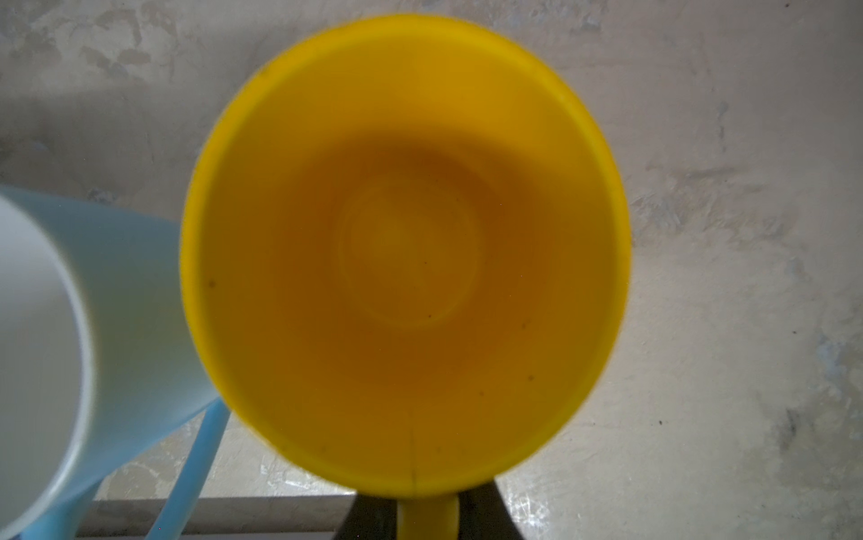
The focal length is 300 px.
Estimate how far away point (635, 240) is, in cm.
16.3
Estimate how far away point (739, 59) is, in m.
0.161
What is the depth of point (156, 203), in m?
0.175
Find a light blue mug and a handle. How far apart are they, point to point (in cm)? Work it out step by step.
Light blue mug: pixel (103, 377), depth ≈ 6.8 cm
Handle: pixel (427, 518), depth ≈ 6.0 cm
Difference in the image plane ≈ 7.6 cm
Depth difference = 6.8 - 6.0 = 0.8 cm
Distance = sqrt(difference in the image plane^2 + depth difference^2) = sqrt(7.6^2 + 0.8^2) = 7.6 cm
